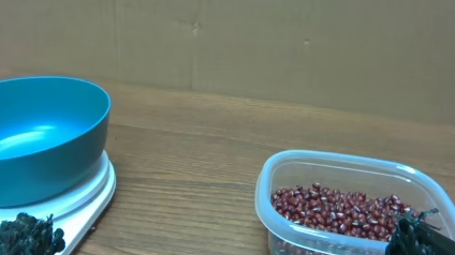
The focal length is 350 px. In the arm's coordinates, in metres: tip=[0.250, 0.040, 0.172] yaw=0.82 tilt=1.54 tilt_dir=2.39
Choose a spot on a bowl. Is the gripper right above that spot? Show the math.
Bowl: at (5, 141)
Where the gripper would land: below the picture
Gap right in the picture ≈ -0.230 m
Gap up in the picture ≈ 0.248 m
Picture right, in the arm's axes = (cos(yaw), sin(yaw)) = (cos(0.82), sin(0.82)) = (0.682, 0.731)
Picture up, in the arm's axes = (-sin(yaw), cos(yaw)) = (-0.731, 0.682)
Move = gap right · picture right + gap up · picture up = -0.230 · (0.682, 0.731) + 0.248 · (-0.731, 0.682) = (-0.338, 0.001) m
Goal = tip + move = (0.250, 0.040) + (-0.338, 0.001) = (-0.088, 0.041) m
Length of the move = √((-0.338)² + 0.001²) = 0.338 m
Lined up (within 0.02 m)? 0.338 ≥ 0.02, so no
